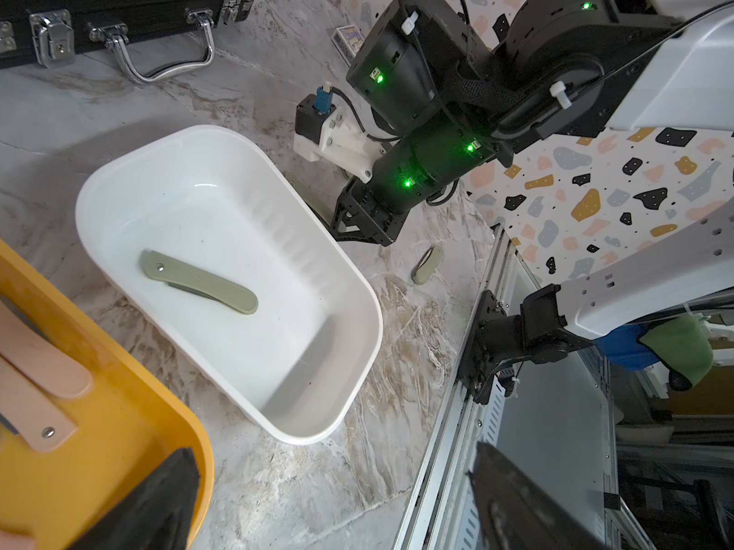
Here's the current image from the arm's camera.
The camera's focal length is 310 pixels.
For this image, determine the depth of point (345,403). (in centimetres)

Its depth is about 25 centimetres.

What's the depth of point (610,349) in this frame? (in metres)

Somewhere near 0.94 metres.

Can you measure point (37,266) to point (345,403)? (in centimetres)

Close to 25 centimetres.

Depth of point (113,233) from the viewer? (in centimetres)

Roughly 23 centimetres.

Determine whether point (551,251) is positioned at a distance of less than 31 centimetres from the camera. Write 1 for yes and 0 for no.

0

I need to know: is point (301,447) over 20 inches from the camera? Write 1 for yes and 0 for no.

0

